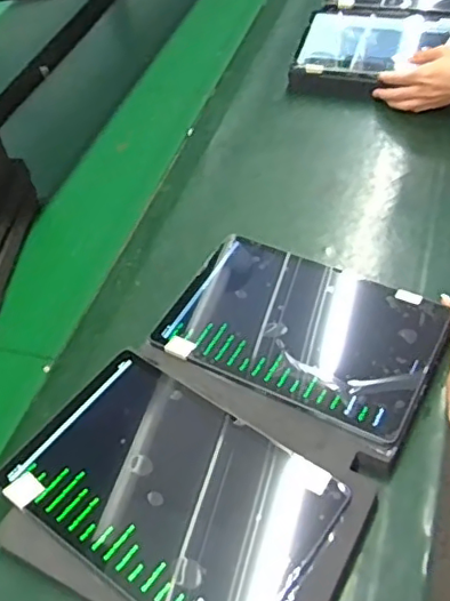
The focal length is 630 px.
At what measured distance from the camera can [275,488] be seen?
1.668 feet

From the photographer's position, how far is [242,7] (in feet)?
3.863

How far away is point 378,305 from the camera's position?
630mm

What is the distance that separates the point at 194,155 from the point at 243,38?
338 mm

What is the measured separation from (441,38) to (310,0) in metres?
0.304

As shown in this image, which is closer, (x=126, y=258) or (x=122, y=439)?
(x=122, y=439)

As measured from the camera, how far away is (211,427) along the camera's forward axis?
0.548 m

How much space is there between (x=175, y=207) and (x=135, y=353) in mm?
253

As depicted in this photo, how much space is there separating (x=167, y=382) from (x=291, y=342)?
12.5cm

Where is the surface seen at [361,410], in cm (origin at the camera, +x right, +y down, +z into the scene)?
(12.1, 9.8, 55.4)

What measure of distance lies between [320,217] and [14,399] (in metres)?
0.410

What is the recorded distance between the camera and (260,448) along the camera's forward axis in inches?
21.00

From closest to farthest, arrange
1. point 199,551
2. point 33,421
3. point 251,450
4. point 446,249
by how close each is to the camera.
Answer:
point 199,551
point 251,450
point 33,421
point 446,249

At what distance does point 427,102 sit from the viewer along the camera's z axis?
0.879 meters

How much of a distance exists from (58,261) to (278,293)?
362 mm

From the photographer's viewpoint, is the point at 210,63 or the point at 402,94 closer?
the point at 402,94

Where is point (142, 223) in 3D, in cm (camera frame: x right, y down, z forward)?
(-10.2, -9.5, 79.1)

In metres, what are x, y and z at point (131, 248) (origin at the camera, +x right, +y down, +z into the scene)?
(-0.111, -0.061, 0.765)

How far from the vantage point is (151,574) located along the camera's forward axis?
0.476 metres

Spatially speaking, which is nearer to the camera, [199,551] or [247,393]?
[199,551]

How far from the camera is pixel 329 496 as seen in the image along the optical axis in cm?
49.8

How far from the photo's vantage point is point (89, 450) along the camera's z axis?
0.544 meters

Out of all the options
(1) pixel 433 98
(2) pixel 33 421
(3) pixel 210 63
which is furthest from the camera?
(3) pixel 210 63
